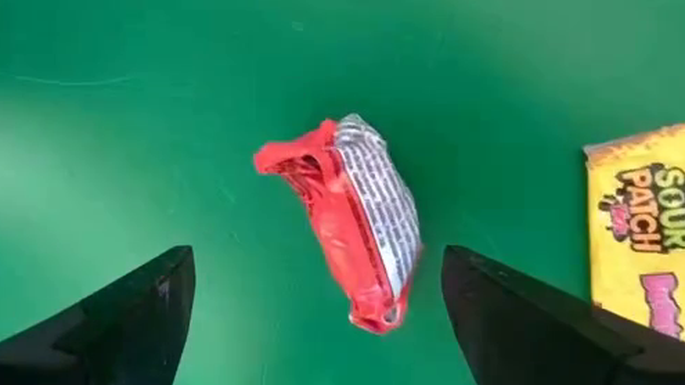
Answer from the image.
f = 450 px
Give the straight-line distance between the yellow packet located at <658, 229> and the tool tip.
88 millimeters.
